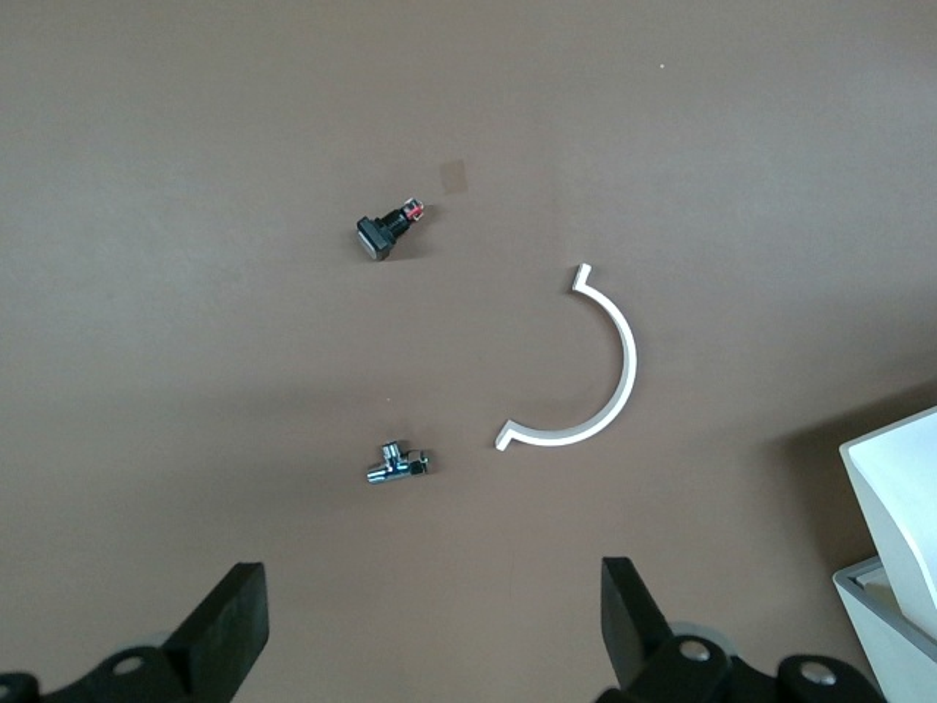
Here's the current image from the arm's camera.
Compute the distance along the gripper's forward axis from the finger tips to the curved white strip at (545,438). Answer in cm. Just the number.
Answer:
38.3
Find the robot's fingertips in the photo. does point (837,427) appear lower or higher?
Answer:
Higher.
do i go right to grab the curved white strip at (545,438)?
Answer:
Yep.
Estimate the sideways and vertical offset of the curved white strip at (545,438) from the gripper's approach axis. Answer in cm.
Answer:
8.0 right, 4.9 down
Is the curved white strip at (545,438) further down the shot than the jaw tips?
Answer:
Nope.
